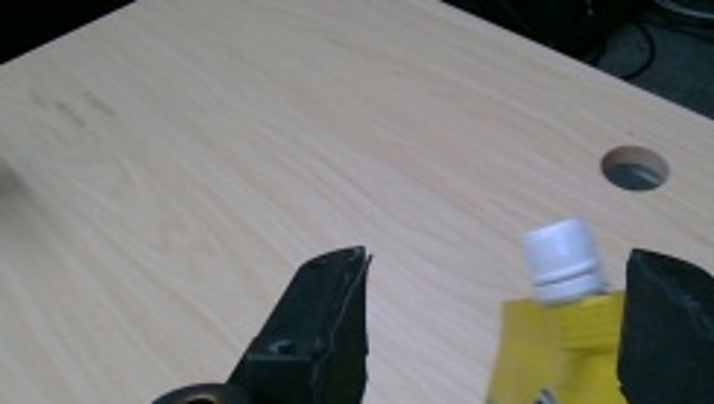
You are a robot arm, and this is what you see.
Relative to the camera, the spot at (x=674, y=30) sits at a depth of 173.3 centimeters.
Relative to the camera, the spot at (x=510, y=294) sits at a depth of 39.5 centimeters.
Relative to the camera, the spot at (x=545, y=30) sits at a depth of 159.2 centimeters.
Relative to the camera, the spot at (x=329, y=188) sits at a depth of 48.8 centimeters.
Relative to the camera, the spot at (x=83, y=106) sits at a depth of 61.6 centimeters.
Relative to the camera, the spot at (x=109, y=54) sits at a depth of 67.3 centimeters.
